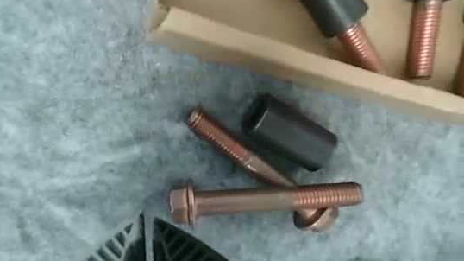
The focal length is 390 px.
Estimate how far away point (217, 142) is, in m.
0.15
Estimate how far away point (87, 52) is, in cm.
14.3
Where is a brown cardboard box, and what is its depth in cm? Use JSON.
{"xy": [244, 21], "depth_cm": 14.7}
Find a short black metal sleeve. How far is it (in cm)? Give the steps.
Location: (275, 126)
Edges: (247, 111), (330, 156)
Apparent size = sqrt((330 - 247)^2 + (156 - 111)^2) = 94 px
Real size ≈ 3.7 cm
Distance = focal length * real size / apparent size = 390 * 3.7 / 94 = 15.4 cm
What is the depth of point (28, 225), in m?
0.15
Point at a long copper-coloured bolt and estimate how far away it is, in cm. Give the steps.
Location: (189, 204)
Edges: (171, 206), (360, 202)
Apparent size = sqrt((360 - 171)^2 + (206 - 202)^2) = 189 px
Real size ≈ 7.7 cm
Distance = focal length * real size / apparent size = 390 * 7.7 / 189 = 15.9 cm
